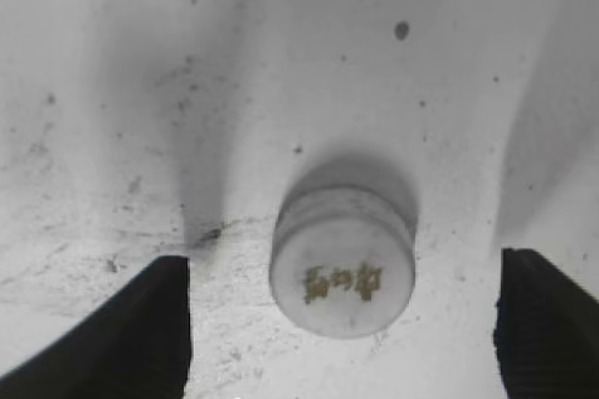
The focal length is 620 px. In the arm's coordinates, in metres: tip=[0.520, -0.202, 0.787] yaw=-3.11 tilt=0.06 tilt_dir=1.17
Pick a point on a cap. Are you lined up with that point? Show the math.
Cap: at (341, 261)
Going straight down, the gripper lands at: (348, 292)
Gap right in the picture ≈ -0.002 m
Gap up in the picture ≈ 0.007 m
Picture right, in the arm's axes = (cos(yaw), sin(yaw)) = (cos(-3.11), sin(-3.11)) = (-1.000, -0.032)
Picture up, in the arm's axes = (-sin(yaw), cos(yaw)) = (0.032, -1.000)
Move = gap right × picture right + gap up × picture up = -0.002 × (-1.000, -0.032) + 0.007 × (0.032, -1.000) = (0.002, -0.007) m
New position = tip + move = (0.520, -0.202) + (0.002, -0.007) = (0.522, -0.209) m
Length of the move = √(0.002² + (-0.007)²) = 0.007 m
Lined up (within 0.02 m)? 0.007 < 0.02, so yes
